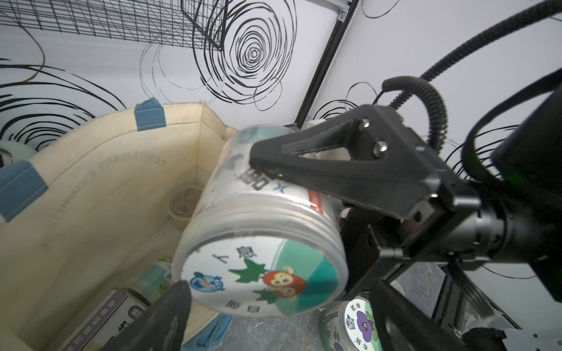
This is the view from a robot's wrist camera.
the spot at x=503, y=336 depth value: 31.2 cm
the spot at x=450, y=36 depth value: 49.0 cm
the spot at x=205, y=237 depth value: 8.0 cm
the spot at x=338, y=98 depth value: 75.1 cm
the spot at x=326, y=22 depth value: 62.3 cm
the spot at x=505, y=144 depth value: 12.2 cm
